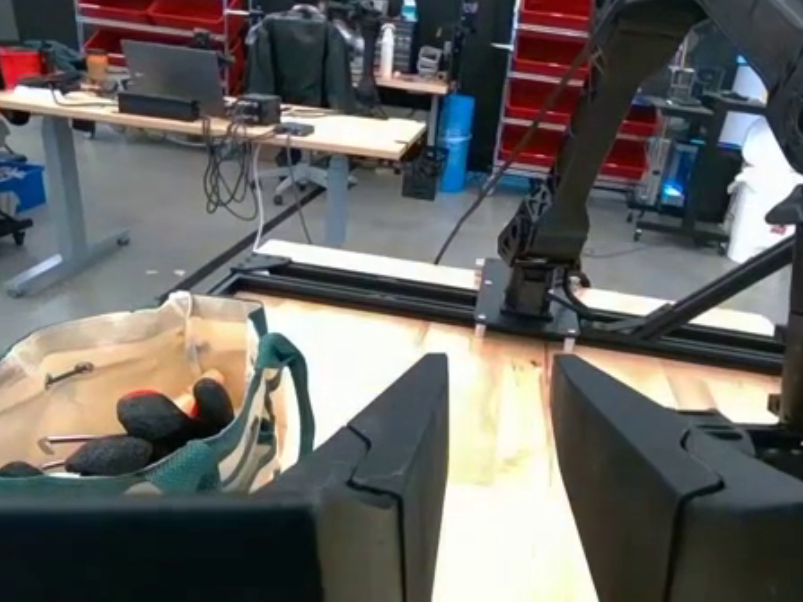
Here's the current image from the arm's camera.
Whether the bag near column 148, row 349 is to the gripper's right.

no

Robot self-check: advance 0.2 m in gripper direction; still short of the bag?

yes

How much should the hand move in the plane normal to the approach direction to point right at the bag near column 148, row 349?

0.213 m to the left and 0.118 m down

